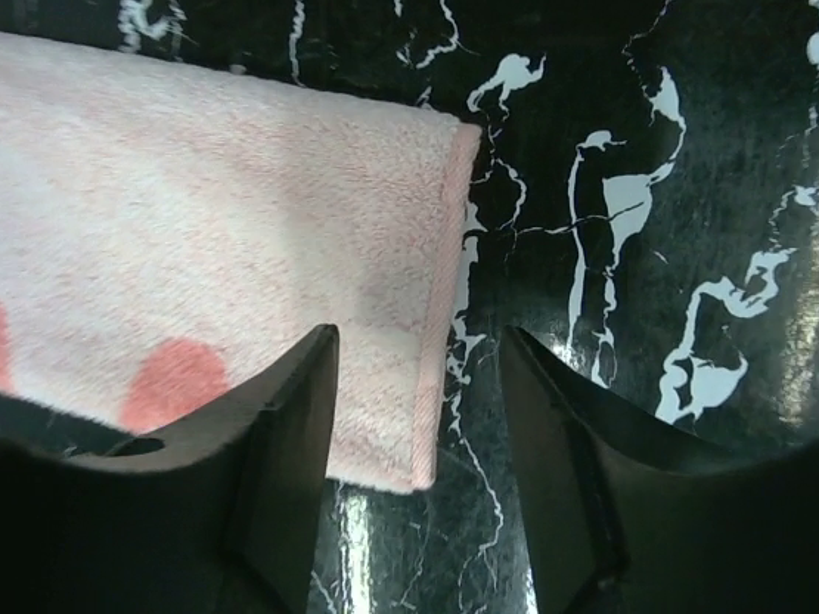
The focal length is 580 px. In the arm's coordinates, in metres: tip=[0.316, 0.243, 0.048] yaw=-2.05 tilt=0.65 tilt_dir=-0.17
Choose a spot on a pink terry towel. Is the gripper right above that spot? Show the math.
Pink terry towel: at (158, 222)
Going straight down, the gripper lands at: (428, 324)
Offset right in the picture ≈ -0.081 m
Offset up in the picture ≈ 0.026 m
Picture right, in the arm's axes = (cos(yaw), sin(yaw)) = (cos(-2.05), sin(-2.05)) = (-0.461, -0.887)
Picture up, in the arm's axes = (-sin(yaw), cos(yaw)) = (0.887, -0.461)
Move = offset right * picture right + offset up * picture up = -0.081 * (-0.461, -0.887) + 0.026 * (0.887, -0.461) = (0.060, 0.060) m
Target = tip + move = (0.316, 0.243) + (0.060, 0.060) = (0.376, 0.303) m
Length of the move = sqrt(0.060^2 + 0.060^2) = 0.085 m
Lined up (within 0.02 m)? 0.085 >= 0.02, so no
